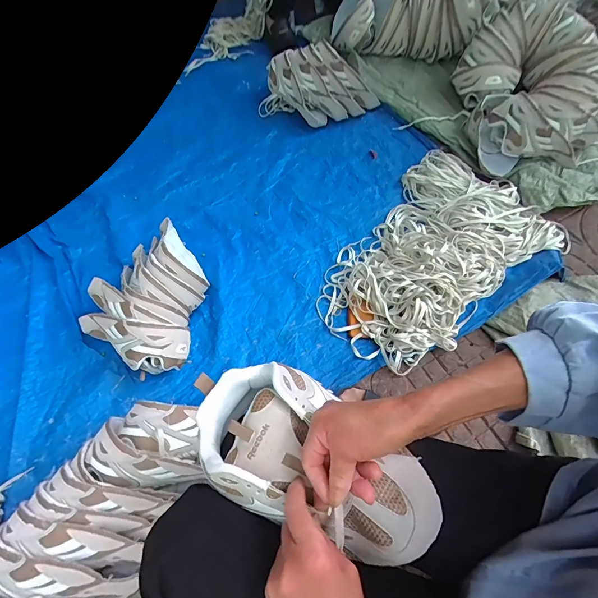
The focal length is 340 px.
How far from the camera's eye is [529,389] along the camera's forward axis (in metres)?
0.278

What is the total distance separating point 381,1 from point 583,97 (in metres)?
0.750

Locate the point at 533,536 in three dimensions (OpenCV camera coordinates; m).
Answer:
(0.199, 0.201, 0.291)

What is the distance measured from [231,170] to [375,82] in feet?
1.792

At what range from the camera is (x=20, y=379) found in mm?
767

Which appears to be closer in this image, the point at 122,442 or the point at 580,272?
the point at 122,442

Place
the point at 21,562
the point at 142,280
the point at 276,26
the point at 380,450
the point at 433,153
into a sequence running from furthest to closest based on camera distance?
1. the point at 276,26
2. the point at 433,153
3. the point at 142,280
4. the point at 21,562
5. the point at 380,450

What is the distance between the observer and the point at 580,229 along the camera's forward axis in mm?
884

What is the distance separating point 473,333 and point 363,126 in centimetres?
72.0

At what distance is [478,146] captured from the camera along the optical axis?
3.162 ft

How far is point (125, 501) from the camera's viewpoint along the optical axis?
21.34 inches

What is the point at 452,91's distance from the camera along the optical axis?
1.061 meters

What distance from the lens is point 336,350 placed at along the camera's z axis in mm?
769

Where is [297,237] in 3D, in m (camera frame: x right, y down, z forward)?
(-0.004, -0.164, 0.918)

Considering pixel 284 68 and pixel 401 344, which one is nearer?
pixel 401 344

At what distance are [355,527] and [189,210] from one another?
88.2cm

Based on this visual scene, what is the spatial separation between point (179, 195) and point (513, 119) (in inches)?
35.75

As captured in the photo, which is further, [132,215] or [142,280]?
[132,215]

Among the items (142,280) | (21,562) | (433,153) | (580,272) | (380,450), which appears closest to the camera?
(380,450)

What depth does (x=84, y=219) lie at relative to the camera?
0.979 metres

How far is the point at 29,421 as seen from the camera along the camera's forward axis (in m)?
0.730

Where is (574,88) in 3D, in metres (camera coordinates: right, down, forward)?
(0.624, -0.477, 0.778)

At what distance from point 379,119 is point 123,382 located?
1.046 m
